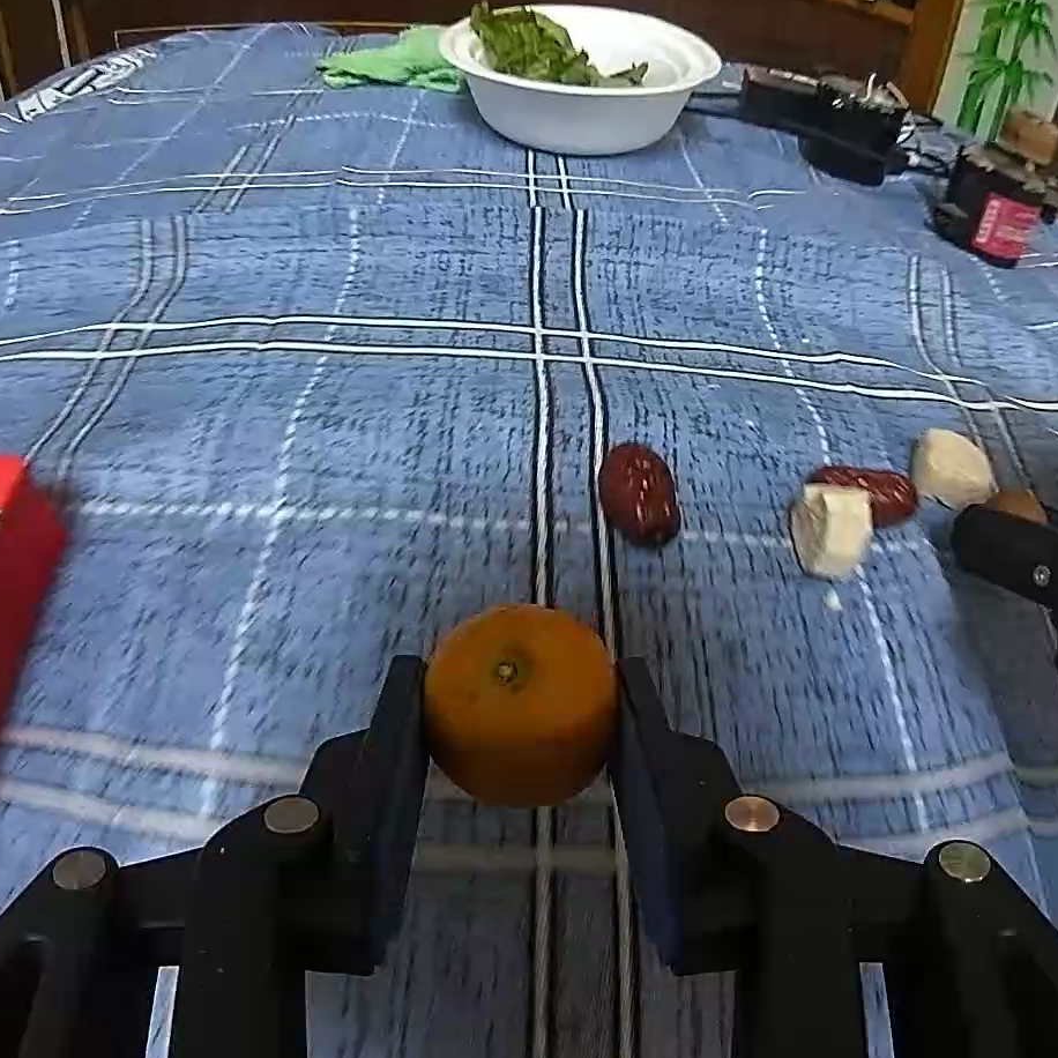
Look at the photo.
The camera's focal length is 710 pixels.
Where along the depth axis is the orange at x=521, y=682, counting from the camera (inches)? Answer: 3.9 inches
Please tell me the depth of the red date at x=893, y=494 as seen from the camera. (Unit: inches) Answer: 6.8 inches
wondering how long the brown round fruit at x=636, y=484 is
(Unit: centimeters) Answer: 2.7 centimeters
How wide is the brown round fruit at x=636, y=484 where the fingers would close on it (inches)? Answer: 0.7 inches
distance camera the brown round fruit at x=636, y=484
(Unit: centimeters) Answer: 17.2 centimeters
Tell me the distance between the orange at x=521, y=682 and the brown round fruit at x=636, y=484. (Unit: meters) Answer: 0.084 meters
